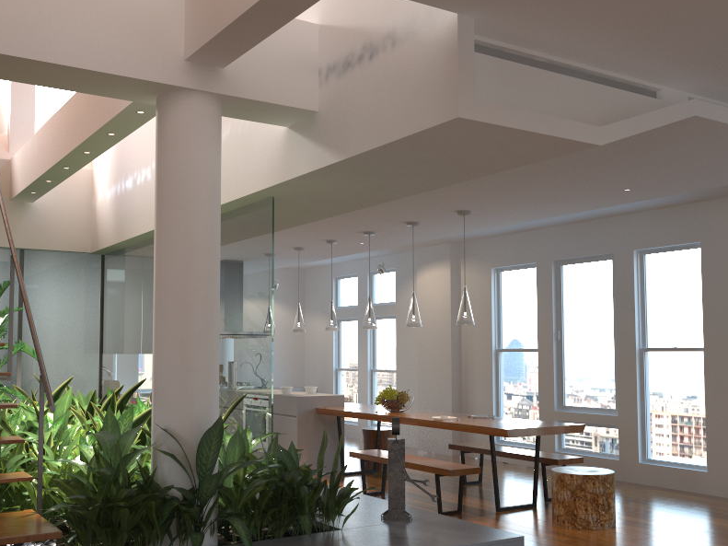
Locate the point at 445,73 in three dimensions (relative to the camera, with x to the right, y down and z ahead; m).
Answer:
(0.35, -0.85, 3.51)

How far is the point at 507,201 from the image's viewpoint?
6.72m

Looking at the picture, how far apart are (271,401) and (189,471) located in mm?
1183

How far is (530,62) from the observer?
3.94m

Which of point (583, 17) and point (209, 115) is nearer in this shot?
point (583, 17)

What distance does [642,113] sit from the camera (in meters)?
4.33

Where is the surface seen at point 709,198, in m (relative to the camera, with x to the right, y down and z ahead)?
(3.15, -0.68, 7.65)

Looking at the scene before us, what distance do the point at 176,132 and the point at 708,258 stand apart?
5585 millimetres

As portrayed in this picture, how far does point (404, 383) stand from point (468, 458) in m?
1.73

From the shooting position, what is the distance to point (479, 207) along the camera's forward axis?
23.0 ft

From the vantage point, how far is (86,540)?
11.5ft

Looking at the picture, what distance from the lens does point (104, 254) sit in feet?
26.2

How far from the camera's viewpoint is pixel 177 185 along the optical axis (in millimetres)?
3941

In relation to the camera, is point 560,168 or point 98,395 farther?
point 98,395

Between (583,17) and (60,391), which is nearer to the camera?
(583,17)

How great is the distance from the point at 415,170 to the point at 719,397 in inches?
182

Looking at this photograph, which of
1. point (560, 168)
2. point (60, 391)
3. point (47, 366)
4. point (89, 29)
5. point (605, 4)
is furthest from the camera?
point (47, 366)

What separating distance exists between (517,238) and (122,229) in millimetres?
4752

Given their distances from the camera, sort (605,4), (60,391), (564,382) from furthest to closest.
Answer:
(564,382), (60,391), (605,4)

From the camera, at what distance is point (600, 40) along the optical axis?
3784 millimetres

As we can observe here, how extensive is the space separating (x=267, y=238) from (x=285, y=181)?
56 centimetres

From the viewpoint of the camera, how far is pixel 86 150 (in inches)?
223

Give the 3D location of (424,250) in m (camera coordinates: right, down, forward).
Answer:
(0.81, -0.29, 10.98)
